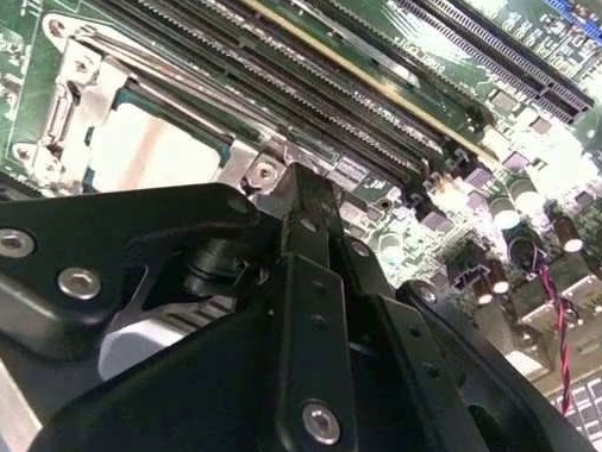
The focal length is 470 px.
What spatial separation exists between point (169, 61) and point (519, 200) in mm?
125

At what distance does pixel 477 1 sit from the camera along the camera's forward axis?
13.2 centimetres

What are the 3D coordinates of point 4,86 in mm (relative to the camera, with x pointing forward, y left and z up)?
(160, 107, 50)

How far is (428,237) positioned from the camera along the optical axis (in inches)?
7.32

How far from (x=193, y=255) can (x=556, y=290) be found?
0.413 feet

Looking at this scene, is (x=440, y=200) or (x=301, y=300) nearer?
(x=301, y=300)

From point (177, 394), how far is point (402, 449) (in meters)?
0.036

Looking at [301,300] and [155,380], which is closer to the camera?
[155,380]

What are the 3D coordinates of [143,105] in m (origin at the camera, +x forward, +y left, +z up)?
(0.154, 0.053, 0.041)

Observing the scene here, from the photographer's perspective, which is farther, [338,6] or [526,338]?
[526,338]

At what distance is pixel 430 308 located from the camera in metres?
0.115

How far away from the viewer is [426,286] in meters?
0.125

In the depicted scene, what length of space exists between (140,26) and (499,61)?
107mm

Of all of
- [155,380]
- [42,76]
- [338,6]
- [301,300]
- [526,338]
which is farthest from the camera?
[526,338]

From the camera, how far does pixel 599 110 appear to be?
149mm

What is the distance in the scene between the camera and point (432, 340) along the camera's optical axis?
0.310 feet

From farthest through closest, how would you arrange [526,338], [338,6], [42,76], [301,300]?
1. [526,338]
2. [42,76]
3. [338,6]
4. [301,300]

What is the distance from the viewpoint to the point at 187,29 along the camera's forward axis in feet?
0.462

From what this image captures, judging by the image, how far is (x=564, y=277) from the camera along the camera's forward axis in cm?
17.9

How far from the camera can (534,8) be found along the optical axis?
5.21 inches

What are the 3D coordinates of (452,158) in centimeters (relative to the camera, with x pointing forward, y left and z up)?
(14.9, -4.7, 2.1)

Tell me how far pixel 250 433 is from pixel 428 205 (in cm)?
11.0

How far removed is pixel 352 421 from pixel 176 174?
0.405ft
